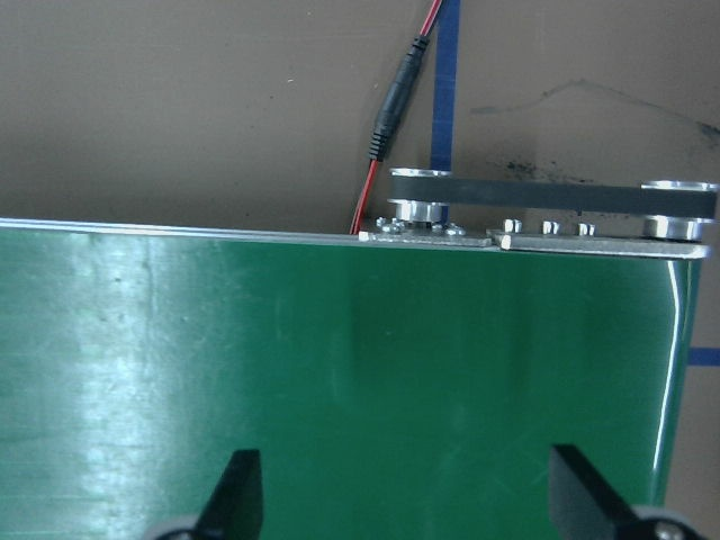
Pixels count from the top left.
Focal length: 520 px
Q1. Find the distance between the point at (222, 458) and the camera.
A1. 0.210 m

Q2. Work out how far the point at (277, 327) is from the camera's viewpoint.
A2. 0.200 m

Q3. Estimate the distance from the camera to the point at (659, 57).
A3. 0.251 m

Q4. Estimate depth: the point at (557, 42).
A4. 0.248 m

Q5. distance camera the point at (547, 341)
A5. 0.202 m

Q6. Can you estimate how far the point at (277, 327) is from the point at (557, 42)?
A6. 0.188 m

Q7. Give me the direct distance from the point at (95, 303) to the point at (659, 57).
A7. 0.276 m

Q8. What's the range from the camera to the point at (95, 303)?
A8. 0.198 m

